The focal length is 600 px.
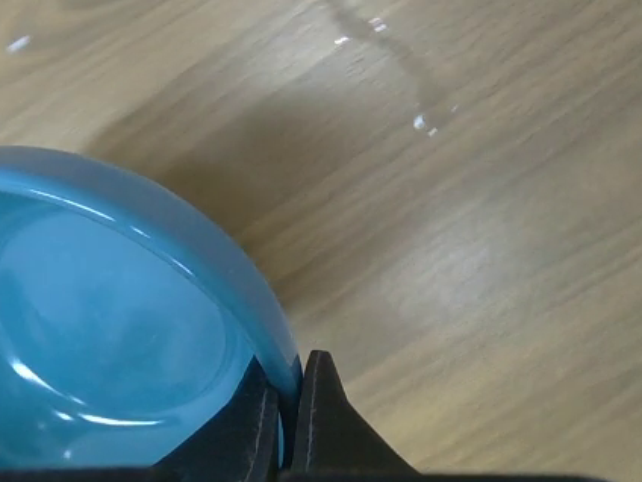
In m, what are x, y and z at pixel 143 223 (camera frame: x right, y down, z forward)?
(-0.030, -0.003, 0.102)

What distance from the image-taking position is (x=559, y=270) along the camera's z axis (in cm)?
20.8

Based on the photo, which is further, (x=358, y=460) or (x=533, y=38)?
(x=533, y=38)

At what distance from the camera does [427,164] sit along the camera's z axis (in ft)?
0.656

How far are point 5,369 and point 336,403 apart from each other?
0.105 meters

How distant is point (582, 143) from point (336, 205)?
0.276ft

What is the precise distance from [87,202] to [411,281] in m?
0.130

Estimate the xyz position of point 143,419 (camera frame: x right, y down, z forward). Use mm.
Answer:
(-51, 51, 166)

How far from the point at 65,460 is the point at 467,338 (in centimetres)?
13.7

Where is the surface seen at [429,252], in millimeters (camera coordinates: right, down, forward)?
(37, 4, 206)

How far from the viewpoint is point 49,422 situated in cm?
16.3

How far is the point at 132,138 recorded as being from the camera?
0.196 metres

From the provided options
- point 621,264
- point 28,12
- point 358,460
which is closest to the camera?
point 358,460

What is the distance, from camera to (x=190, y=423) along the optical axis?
0.164 m

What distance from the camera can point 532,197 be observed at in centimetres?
20.3

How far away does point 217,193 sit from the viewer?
7.88 inches

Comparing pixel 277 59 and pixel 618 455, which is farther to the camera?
pixel 618 455

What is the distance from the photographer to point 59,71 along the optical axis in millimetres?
192

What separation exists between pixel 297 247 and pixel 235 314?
96 millimetres

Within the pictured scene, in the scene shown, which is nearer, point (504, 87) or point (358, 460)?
point (358, 460)

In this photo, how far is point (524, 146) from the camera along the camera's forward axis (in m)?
0.200

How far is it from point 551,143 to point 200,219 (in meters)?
0.129

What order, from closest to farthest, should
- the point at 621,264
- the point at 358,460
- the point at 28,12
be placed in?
1. the point at 358,460
2. the point at 28,12
3. the point at 621,264
